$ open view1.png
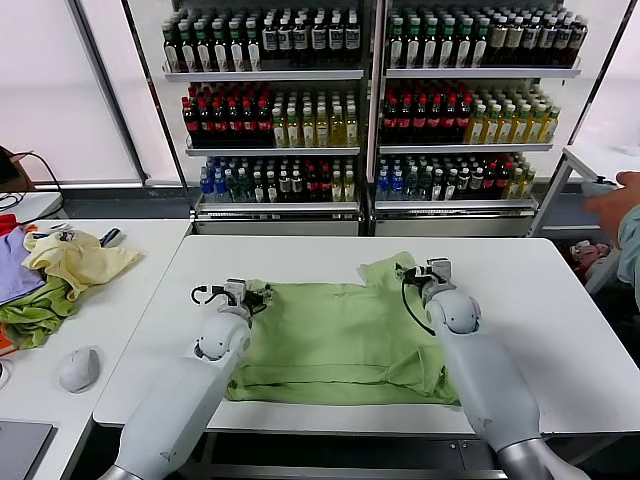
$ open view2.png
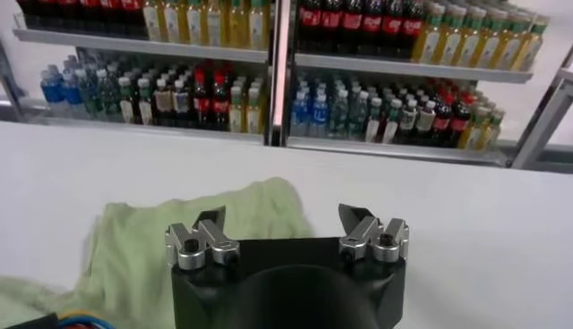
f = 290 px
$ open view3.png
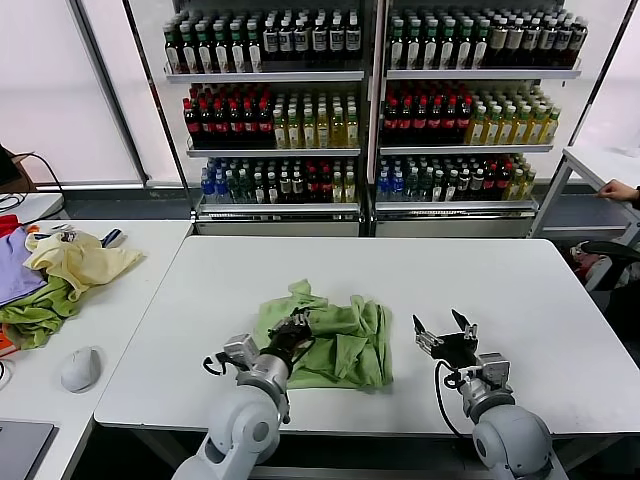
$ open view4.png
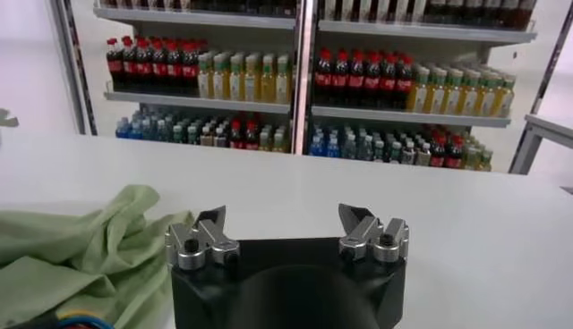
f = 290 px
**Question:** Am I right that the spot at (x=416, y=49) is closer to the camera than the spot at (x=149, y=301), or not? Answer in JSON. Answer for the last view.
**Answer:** {"estimate": false}

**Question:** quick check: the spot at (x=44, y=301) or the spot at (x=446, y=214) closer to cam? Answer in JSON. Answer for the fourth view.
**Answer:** {"estimate": "spot at (x=44, y=301)"}

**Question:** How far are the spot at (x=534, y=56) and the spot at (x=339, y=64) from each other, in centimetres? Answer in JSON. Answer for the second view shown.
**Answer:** {"estimate_cm": 68.4}

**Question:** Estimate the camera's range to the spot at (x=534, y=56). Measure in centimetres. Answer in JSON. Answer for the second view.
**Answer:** {"estimate_cm": 102.4}

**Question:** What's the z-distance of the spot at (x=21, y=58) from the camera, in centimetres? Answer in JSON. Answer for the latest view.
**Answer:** {"estimate_cm": 175.8}

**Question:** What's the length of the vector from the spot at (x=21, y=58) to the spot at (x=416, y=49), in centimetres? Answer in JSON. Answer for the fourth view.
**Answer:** {"estimate_cm": 228.0}

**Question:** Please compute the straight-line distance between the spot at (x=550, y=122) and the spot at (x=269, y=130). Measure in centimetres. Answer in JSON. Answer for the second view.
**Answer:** {"estimate_cm": 93.0}

